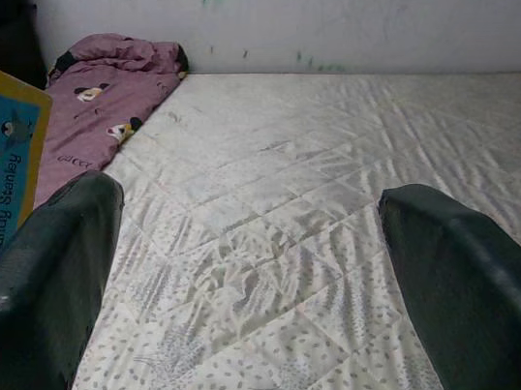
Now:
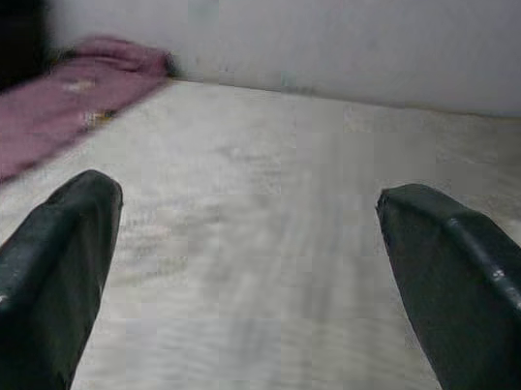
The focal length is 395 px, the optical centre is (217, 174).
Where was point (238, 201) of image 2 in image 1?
[323, 207]
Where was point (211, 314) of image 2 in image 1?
[359, 353]
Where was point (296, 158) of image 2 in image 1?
[360, 146]
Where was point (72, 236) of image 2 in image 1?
on the gripper
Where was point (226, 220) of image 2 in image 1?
[319, 231]
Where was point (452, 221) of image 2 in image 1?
on the gripper
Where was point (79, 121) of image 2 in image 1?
[107, 136]
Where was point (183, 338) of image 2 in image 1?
out of view
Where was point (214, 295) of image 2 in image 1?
[351, 329]
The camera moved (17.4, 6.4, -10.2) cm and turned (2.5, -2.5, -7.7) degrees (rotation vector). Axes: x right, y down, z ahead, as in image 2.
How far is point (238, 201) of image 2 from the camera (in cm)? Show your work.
In image 1: (323, 207)
Lens distortion: small
With the camera's turn undone = (323, 207) rotated by (-2.5, 2.5, 7.7) degrees = (336, 240)
Shift in x = 336 - 238 = 98 px
Pixels from centre = 336 - 217 = 119 px
Depth = (focal length * move right - pixels from centre * move ahead) / shift = (395 * 17.4 - 119 * (-10.2)) / 98 = (6873 - (-1213.8)) / 98 = 8086.8 / 98 = 82.5 cm
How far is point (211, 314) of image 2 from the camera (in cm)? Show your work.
In image 1: (359, 353)
Lens distortion: small
With the camera's turn undone = (359, 353) rotated by (-2.5, 2.5, 7.7) degrees = (355, 397)
Shift in x = 355 - 211 = 144 px
Pixels from centre = 355 - 217 = 138 px
Depth = (focal length * move right - pixels from centre * move ahead) / shift = (395 * 17.4 - 138 * (-10.2)) / 144 = (6873 - (-1407.6)) / 144 = 8280.6 / 144 = 57.5 cm
